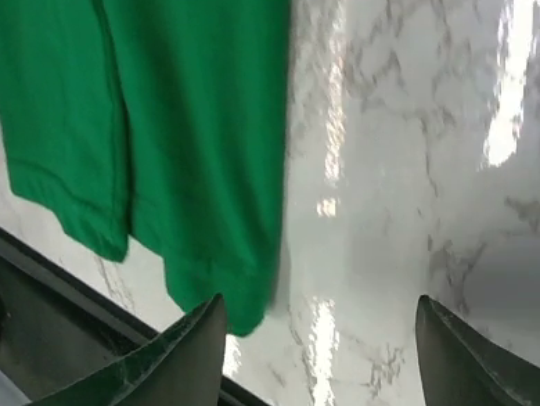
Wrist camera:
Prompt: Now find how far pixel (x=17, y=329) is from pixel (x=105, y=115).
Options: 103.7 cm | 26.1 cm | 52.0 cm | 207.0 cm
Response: 26.1 cm

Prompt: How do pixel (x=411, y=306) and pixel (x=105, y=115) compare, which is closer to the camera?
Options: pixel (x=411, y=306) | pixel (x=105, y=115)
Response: pixel (x=411, y=306)

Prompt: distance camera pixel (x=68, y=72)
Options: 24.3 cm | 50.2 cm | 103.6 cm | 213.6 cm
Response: 24.3 cm

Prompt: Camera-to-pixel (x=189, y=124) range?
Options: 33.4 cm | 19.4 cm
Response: 19.4 cm

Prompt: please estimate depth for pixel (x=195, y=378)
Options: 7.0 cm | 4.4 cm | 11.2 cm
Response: 11.2 cm

